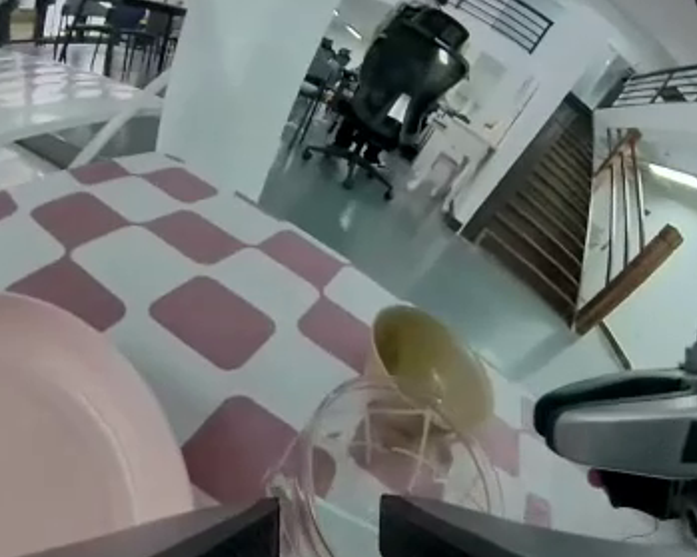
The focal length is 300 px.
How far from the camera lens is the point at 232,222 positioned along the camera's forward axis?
0.324 metres

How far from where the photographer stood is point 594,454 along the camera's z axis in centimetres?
10.1

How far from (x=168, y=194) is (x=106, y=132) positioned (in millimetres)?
493

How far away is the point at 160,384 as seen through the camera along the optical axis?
0.152m

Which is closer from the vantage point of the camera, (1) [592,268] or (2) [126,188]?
(2) [126,188]

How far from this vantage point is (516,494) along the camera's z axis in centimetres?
20.7

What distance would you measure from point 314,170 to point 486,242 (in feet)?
5.187

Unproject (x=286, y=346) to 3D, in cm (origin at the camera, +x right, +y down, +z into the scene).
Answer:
(-4.7, 5.1, 22.3)

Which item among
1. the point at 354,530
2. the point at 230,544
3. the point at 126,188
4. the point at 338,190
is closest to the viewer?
the point at 230,544

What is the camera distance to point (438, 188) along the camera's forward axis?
10.311ft

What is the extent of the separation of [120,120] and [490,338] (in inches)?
67.93

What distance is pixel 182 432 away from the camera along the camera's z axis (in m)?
0.136

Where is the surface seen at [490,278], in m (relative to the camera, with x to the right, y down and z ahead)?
(1.053, -0.030, 2.190)

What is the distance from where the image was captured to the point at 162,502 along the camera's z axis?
85 millimetres

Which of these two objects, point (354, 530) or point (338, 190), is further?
point (338, 190)

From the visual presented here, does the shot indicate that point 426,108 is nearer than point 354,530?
No

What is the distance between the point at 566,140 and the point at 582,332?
253.2 cm

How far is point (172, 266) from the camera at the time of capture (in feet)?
0.764

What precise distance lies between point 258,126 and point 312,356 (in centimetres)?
70.3

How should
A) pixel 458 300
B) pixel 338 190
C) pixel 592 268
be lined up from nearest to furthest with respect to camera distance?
pixel 458 300
pixel 338 190
pixel 592 268

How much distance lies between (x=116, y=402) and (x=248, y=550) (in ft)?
0.318

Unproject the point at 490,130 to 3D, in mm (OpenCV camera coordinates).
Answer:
(1279, -1391, 2654)

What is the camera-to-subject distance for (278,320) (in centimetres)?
24.1
